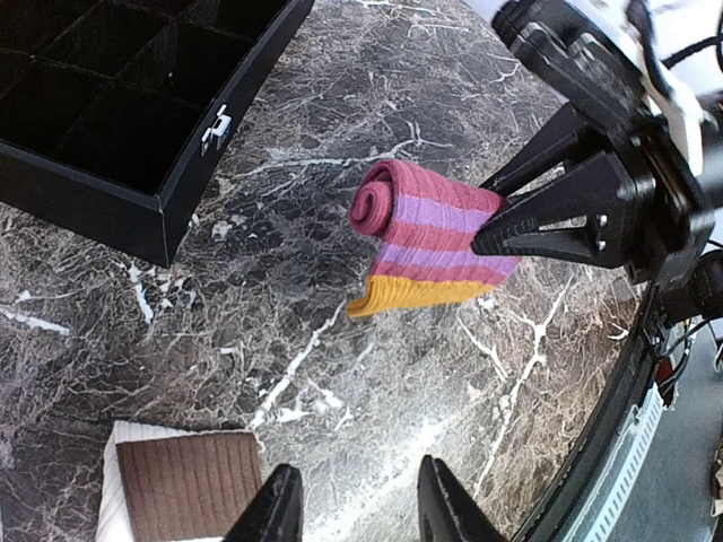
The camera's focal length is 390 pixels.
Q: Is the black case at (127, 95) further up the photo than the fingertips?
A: yes
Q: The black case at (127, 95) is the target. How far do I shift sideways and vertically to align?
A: left 0.150m, up 0.107m
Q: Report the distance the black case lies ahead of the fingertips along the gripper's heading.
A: 0.174m
